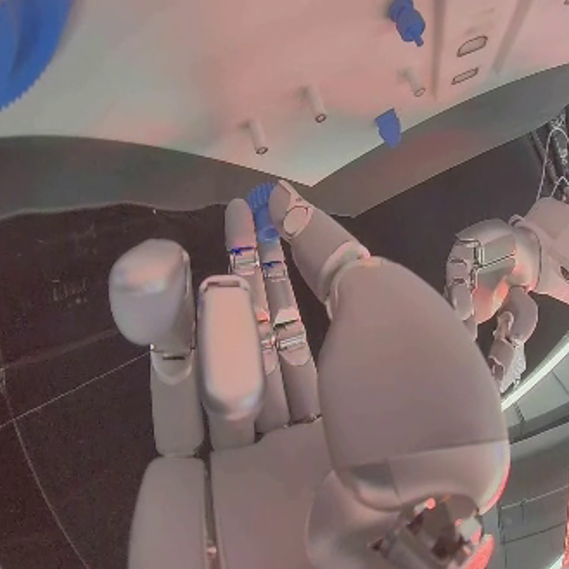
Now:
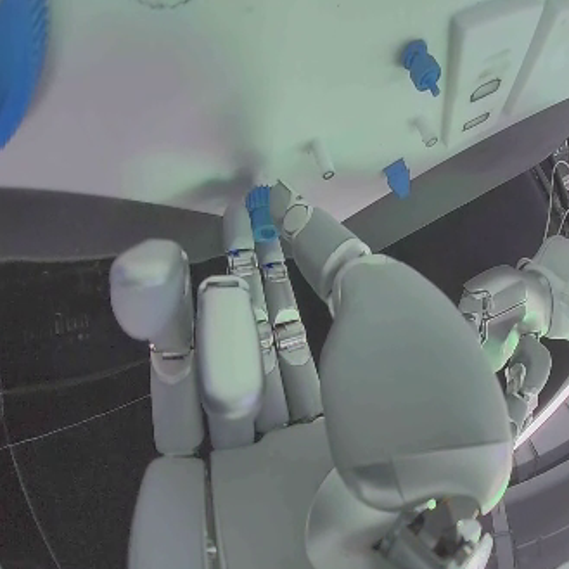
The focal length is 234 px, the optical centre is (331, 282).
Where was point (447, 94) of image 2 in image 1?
[434, 48]
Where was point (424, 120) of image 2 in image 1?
[413, 72]
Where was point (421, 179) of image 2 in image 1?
[412, 131]
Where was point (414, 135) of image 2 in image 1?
[403, 86]
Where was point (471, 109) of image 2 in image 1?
[459, 64]
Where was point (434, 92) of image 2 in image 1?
[419, 43]
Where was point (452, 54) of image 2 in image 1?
[437, 9]
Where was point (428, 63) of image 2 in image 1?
[413, 16]
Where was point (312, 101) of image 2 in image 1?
[304, 49]
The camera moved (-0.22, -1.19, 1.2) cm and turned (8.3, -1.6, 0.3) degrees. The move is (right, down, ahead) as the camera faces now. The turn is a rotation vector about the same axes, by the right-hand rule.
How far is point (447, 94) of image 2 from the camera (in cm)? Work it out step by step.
Same point in image 1: (434, 48)
Lens distortion: too large to triangulate
Depth by eye ~ 12.4 cm
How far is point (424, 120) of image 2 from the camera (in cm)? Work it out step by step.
Same point in image 1: (413, 72)
Lens distortion: too large to triangulate
Depth by eye ~ 14.4 cm
